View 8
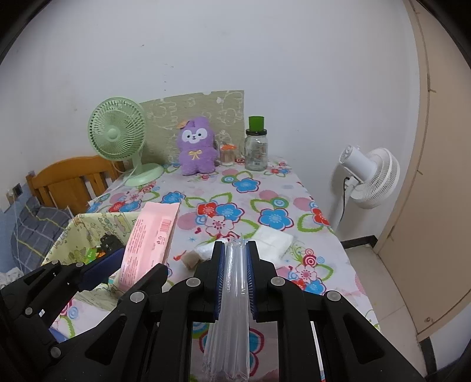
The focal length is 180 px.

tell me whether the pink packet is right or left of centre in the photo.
Left.
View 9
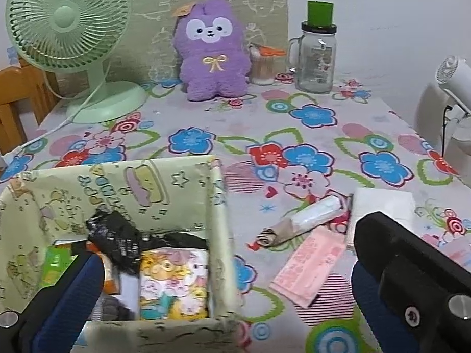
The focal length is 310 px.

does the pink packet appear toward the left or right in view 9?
Right.
